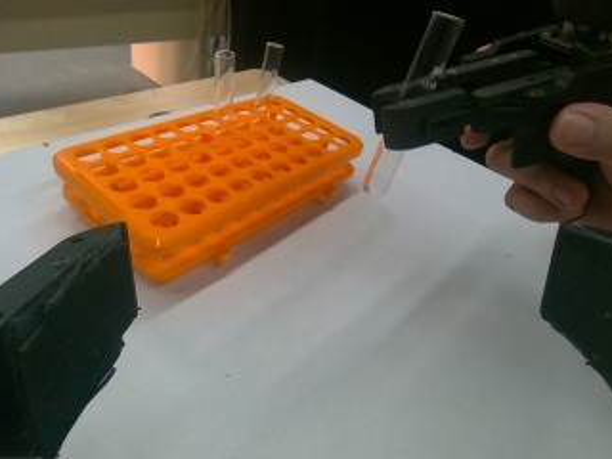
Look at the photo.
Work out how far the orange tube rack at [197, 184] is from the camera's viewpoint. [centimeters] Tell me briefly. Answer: The camera is separated from the orange tube rack at [197, 184] by 30.8 centimeters.
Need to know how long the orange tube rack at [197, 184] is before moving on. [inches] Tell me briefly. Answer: In real life, the orange tube rack at [197, 184] is about 9.5 inches long.
